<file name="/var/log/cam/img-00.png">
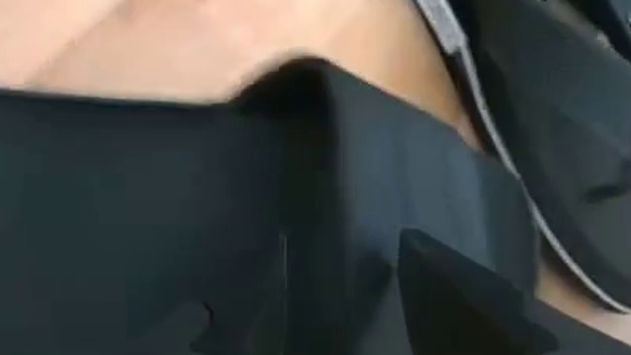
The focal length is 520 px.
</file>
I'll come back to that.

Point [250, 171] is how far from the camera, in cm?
14.9 cm
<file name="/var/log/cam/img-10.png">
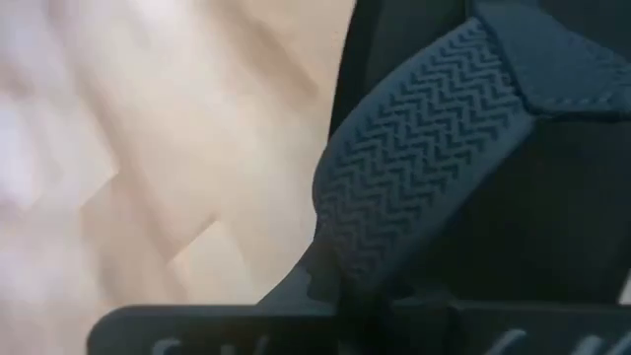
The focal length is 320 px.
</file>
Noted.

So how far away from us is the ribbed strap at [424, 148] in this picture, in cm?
7.0 cm
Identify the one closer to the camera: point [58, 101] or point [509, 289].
point [509, 289]
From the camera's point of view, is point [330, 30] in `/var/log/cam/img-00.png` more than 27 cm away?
no
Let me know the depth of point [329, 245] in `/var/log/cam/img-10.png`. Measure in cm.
8.8 cm
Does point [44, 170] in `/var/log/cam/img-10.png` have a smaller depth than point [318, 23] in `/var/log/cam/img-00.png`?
no
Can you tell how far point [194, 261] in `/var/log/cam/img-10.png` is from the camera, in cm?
19.0 cm
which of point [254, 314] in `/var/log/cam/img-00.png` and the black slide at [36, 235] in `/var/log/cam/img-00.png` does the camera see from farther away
the black slide at [36, 235] in `/var/log/cam/img-00.png`
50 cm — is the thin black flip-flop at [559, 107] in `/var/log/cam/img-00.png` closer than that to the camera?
yes
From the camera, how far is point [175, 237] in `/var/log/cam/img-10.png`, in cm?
19.8 cm
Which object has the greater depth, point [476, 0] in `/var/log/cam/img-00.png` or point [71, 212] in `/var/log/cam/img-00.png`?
point [476, 0] in `/var/log/cam/img-00.png`
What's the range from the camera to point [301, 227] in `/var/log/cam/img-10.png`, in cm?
17.3 cm
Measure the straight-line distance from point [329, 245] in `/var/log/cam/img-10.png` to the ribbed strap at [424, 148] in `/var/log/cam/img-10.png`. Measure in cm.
3.6 cm
